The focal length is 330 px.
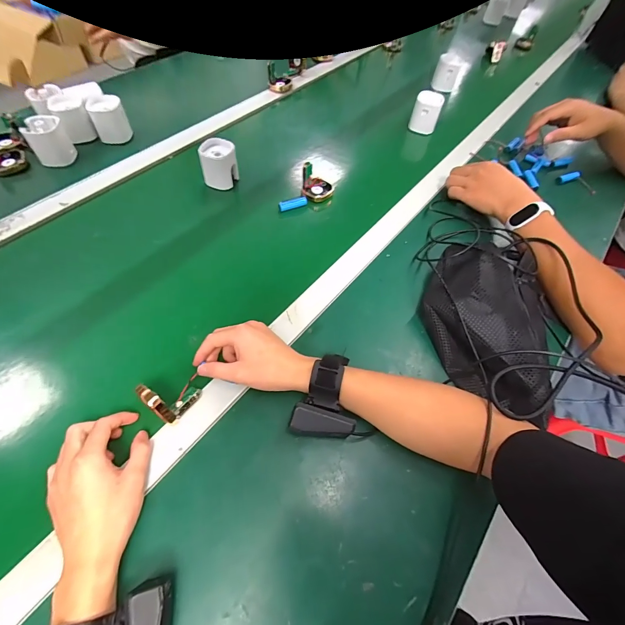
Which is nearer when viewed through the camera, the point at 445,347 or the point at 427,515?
the point at 427,515

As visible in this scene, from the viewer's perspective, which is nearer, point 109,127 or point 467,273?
point 467,273

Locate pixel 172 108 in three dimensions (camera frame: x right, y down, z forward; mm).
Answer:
(-422, -615, 1009)

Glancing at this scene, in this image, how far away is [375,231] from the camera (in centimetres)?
57.5

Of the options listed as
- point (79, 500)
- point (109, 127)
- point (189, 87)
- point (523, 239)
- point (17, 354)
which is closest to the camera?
point (79, 500)

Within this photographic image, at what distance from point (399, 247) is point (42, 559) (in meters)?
0.583

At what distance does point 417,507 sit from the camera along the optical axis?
354 mm

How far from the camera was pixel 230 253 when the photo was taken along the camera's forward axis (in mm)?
556

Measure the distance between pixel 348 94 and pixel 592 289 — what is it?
1.145 m

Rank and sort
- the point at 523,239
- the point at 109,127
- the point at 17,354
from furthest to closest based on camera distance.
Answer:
the point at 109,127 > the point at 523,239 > the point at 17,354

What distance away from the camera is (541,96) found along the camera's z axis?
131.3 centimetres

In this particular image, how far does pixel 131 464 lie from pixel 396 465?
0.277 metres

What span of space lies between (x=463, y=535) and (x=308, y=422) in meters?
0.194

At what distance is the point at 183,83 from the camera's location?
1.016 meters

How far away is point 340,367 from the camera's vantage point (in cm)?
36.5

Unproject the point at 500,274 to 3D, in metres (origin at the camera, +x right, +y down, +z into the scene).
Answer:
(0.262, -0.053, 0.466)

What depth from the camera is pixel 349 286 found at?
0.508m

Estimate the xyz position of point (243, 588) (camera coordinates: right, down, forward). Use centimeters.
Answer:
(-6.5, 26.2, 31.7)

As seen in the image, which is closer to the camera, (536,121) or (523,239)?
(523,239)

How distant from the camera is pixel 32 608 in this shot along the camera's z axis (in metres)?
0.301

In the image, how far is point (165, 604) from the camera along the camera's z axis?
0.902 feet

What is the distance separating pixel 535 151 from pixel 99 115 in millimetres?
898

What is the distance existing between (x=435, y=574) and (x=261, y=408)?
24.0 centimetres
